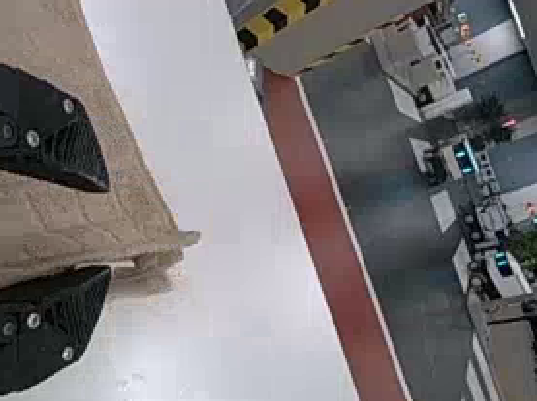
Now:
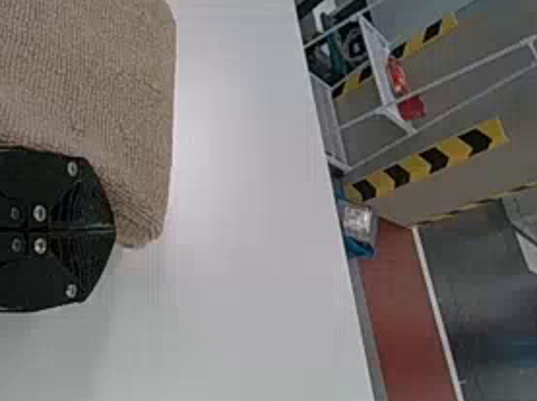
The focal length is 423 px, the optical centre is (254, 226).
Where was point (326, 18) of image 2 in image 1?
out of view
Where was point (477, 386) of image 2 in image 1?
[362, 217]
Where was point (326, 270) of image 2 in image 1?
[221, 37]
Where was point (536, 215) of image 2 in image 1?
[403, 61]
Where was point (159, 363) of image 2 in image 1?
[115, 70]
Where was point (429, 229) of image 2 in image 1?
[311, 78]
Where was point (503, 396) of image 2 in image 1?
[381, 218]
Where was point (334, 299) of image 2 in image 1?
[230, 59]
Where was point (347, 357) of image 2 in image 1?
[246, 100]
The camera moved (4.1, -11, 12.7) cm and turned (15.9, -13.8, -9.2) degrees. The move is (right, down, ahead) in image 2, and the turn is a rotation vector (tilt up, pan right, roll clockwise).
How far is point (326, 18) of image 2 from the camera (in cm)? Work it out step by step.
Same point in image 1: out of view, so can't triangulate
Depth: about 253.3 cm
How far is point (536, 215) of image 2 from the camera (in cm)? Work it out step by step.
Same point in image 1: (403, 61)
Lens distortion: small
Without the rotation = (403, 61) rotated by (-15.9, 13.8, 9.2) degrees = (534, 209)
Shift in y = 209 - 215 = -6 px, too small to triangulate
Depth: about 608.5 cm
